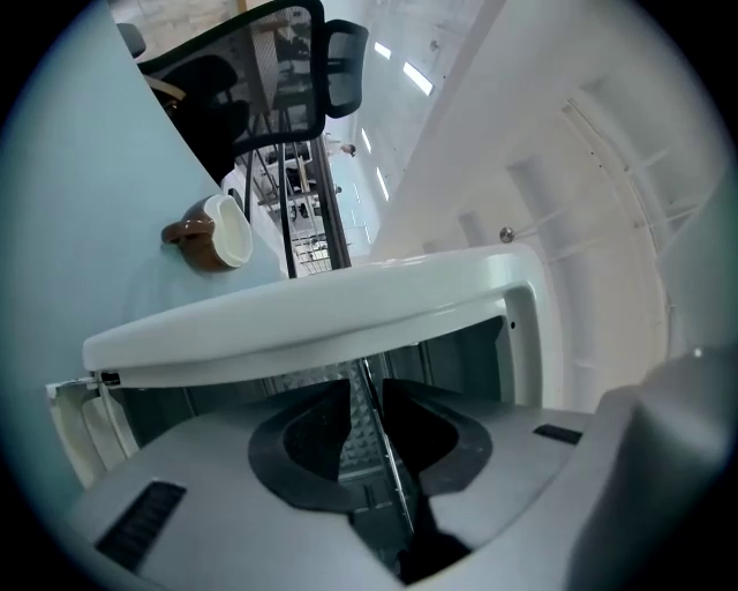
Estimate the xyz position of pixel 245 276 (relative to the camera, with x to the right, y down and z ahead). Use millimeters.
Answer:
(-250, -40, 316)

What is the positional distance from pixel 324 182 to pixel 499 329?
2.957 feet

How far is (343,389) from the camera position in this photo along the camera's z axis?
86 mm

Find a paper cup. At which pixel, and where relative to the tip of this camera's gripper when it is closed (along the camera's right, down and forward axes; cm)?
(217, 234), offset (-16.8, -11.9, 3.8)

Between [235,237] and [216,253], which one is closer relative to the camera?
[216,253]

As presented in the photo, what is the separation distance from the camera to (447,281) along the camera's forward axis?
0.051 meters

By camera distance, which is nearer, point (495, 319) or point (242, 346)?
point (242, 346)

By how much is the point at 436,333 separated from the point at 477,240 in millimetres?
3636

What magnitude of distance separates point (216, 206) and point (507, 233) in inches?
94.48

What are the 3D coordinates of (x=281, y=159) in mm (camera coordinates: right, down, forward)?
(-455, -731, 744)

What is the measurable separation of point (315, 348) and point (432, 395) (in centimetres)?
6.1

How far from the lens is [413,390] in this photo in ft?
0.260

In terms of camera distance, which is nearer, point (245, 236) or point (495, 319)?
point (495, 319)

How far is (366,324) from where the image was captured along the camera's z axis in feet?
0.152

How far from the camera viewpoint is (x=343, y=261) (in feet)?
2.233

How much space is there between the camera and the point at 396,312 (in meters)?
0.048

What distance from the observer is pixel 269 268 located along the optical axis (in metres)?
0.474

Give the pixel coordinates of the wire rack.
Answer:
[390,456]

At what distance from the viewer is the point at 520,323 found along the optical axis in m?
0.059
